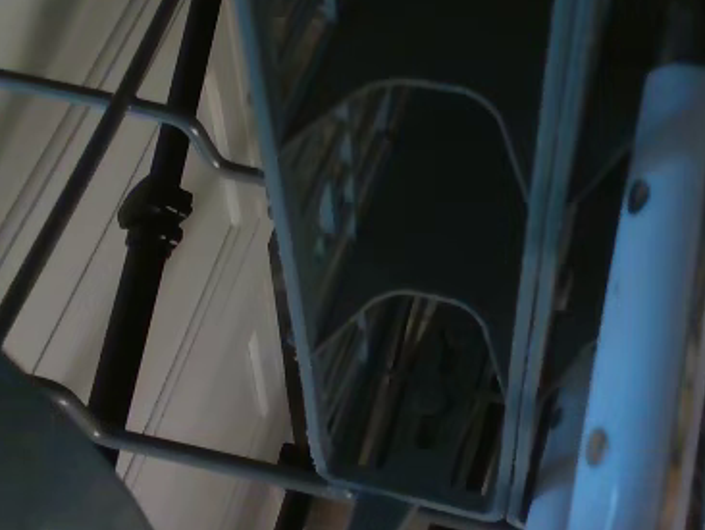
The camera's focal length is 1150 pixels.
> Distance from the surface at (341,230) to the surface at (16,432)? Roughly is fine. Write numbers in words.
One hundred twenty-nine millimetres.
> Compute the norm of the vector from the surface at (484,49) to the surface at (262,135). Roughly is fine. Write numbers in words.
Thirty-seven millimetres.
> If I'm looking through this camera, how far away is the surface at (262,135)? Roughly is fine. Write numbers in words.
One hundred sixty-six millimetres.
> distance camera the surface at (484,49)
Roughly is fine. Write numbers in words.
One hundred seventy-five millimetres.
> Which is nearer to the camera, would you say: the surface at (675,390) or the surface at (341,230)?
The surface at (675,390).
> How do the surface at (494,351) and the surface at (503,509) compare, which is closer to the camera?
The surface at (494,351).
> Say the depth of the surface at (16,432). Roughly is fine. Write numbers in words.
Ninety-six millimetres.
